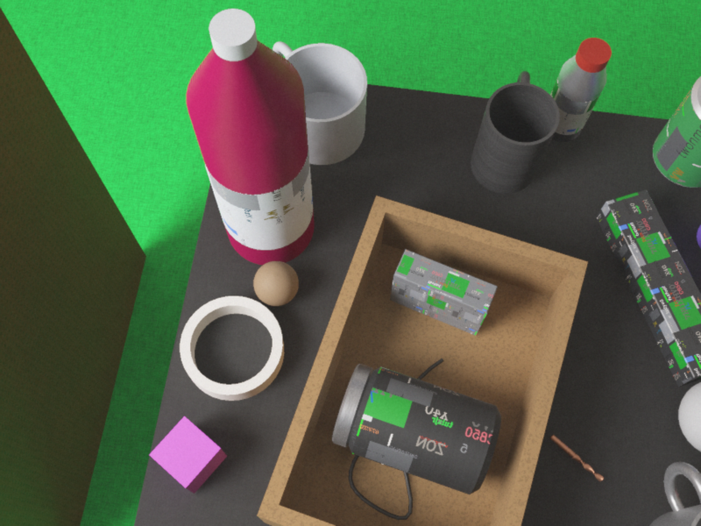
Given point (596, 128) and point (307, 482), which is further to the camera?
point (596, 128)

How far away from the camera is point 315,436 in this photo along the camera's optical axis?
0.740 metres

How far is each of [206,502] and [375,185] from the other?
0.351m

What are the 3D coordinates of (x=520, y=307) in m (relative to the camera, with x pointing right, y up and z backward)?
(0.165, -0.043, -0.788)

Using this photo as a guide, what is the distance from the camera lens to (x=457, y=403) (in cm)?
67.7

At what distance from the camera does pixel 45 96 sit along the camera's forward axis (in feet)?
3.278

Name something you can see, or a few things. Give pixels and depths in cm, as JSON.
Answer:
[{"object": "bottle", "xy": [253, 141], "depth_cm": 58.7}, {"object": "mug", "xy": [518, 123], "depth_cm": 82.9}]

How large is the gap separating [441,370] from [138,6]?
127.2cm

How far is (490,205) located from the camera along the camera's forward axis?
83.2 cm

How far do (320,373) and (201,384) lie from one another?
0.120m

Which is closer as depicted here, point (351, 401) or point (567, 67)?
point (351, 401)

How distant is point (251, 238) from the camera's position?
29.35 inches

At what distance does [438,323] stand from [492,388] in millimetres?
79

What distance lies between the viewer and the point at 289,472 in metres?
0.657

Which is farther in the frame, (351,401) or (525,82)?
(525,82)

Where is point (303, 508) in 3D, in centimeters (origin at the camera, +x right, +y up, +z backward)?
(-4.1, -21.7, -71.6)

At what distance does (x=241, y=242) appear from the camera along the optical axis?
2.516 ft

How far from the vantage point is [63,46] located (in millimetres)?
1681
